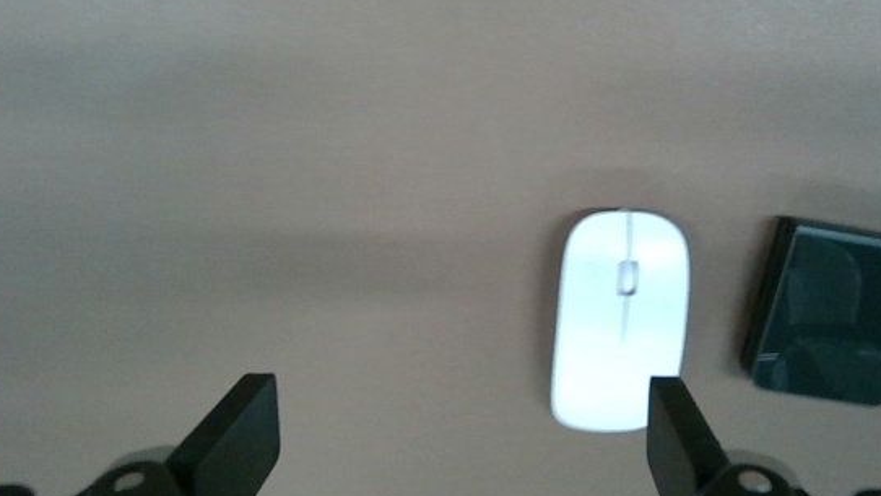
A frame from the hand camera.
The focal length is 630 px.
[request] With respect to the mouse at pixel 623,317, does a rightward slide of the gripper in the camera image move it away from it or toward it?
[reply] toward it
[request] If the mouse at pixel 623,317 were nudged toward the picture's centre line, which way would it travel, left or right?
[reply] left
